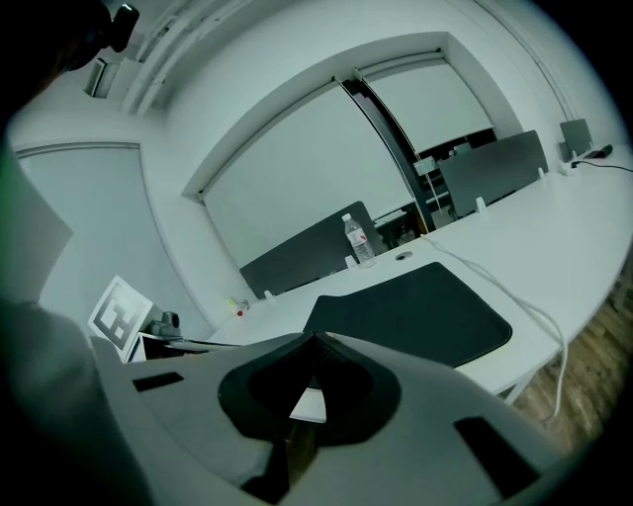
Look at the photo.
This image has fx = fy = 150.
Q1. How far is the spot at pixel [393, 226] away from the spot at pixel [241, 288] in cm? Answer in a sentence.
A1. Measured point to point, the spot at pixel [393, 226] and the spot at pixel [241, 288] are 125.6 centimeters apart.

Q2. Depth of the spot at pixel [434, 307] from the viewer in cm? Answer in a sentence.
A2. The camera's distance to the spot at pixel [434, 307] comes out to 23.5 centimeters.

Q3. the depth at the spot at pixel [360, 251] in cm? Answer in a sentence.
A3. The camera's distance to the spot at pixel [360, 251] comes out to 57.0 centimeters.

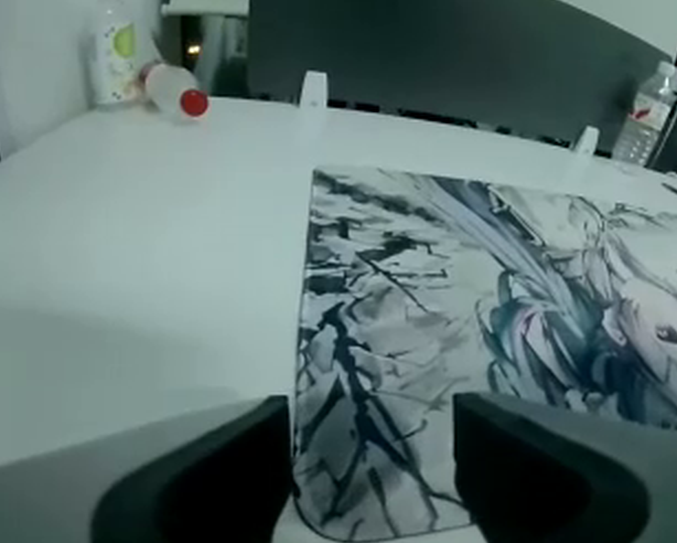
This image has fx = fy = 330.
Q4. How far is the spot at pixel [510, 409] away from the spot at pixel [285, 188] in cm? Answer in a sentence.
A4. Measured point to point, the spot at pixel [510, 409] and the spot at pixel [285, 188] are 24.2 centimeters apart.

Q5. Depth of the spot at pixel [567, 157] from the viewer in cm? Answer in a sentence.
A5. The camera's distance to the spot at pixel [567, 157] comes out to 49.2 centimeters.

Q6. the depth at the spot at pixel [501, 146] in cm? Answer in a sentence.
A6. The camera's distance to the spot at pixel [501, 146] comes out to 46.3 centimeters.

